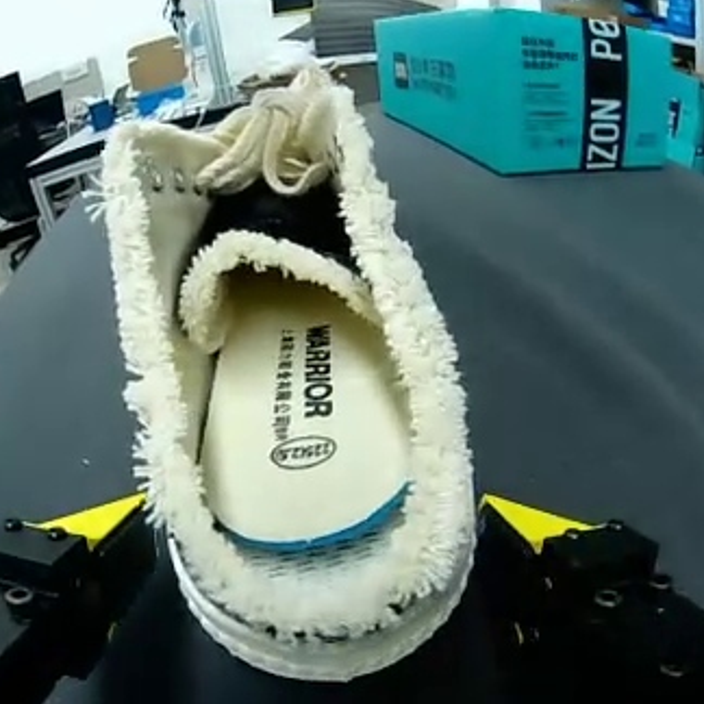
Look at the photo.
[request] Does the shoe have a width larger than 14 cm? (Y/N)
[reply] N.
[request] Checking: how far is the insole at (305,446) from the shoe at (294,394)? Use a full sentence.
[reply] The real-world distance between the insole at (305,446) and the shoe at (294,394) is approximately 1.8 cm.
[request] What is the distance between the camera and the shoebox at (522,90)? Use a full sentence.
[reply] The distance between the lens and the shoebox at (522,90) is 30.7 cm.
